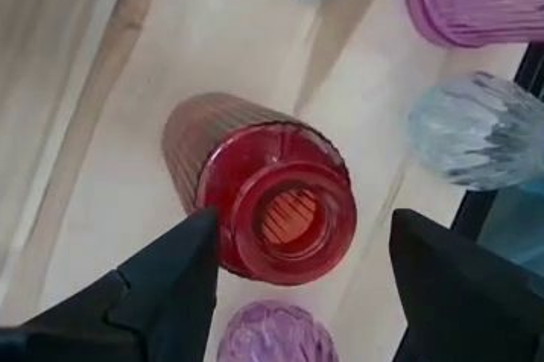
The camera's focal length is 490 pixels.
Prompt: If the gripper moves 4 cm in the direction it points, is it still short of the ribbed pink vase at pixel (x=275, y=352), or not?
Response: Yep

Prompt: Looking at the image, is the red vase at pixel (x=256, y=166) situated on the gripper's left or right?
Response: left

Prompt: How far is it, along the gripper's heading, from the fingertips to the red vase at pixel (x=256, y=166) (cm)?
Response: 2.6

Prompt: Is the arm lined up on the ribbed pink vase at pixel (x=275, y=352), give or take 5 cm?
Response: Nope

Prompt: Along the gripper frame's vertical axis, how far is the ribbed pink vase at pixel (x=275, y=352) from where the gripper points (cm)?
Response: down 11.7

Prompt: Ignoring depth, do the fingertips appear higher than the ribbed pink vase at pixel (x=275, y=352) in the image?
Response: Yep

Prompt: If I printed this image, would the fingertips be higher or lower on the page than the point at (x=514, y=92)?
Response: Lower

